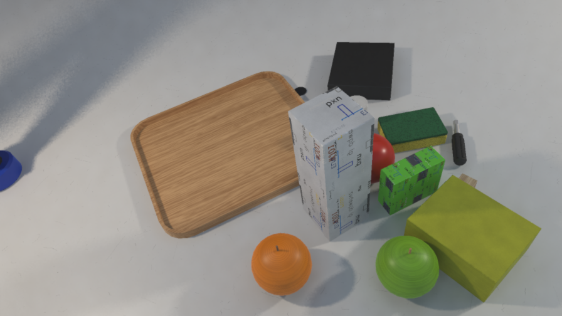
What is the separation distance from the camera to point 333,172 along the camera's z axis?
46.9 cm

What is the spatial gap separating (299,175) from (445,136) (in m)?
0.261

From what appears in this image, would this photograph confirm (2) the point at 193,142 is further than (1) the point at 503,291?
Yes

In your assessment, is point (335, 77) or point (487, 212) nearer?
point (487, 212)

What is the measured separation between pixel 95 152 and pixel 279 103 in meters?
0.350

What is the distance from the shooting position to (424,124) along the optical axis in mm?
661

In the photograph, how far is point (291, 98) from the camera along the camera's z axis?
778 millimetres

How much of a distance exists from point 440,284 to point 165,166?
463mm

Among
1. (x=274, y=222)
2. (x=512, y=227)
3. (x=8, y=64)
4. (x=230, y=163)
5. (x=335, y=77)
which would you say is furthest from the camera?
(x=8, y=64)

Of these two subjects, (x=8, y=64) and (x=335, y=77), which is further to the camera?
(x=8, y=64)

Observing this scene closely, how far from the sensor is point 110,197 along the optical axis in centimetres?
68.0

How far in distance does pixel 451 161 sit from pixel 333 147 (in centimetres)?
29.3

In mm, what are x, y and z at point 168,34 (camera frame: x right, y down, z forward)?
(-269, -295, 988)

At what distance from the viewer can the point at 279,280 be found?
19.28 inches

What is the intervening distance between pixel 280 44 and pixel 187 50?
21.4 cm

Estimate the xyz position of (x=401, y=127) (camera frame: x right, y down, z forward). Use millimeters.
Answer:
(194, -49, 662)

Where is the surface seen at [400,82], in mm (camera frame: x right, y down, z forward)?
(224, -142, 774)

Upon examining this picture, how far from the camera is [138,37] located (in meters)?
0.996

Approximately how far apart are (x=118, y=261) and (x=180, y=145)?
0.744 feet

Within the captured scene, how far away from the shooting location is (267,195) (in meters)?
0.627

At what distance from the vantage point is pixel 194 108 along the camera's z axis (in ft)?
2.608

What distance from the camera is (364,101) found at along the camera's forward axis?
65.0 cm

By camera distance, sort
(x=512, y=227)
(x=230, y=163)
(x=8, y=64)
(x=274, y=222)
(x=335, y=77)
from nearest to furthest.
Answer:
1. (x=512, y=227)
2. (x=274, y=222)
3. (x=230, y=163)
4. (x=335, y=77)
5. (x=8, y=64)
